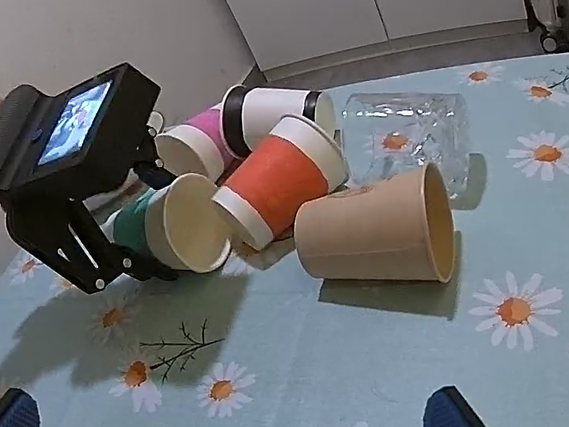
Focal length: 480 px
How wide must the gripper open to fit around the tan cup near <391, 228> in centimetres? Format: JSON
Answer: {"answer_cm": 5.5}
